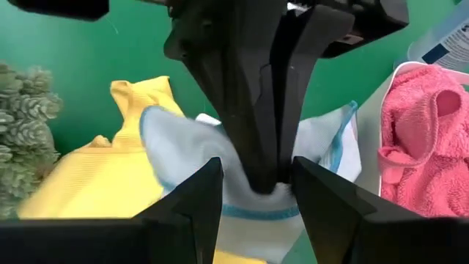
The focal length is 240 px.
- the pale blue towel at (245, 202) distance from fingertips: 1.7 cm
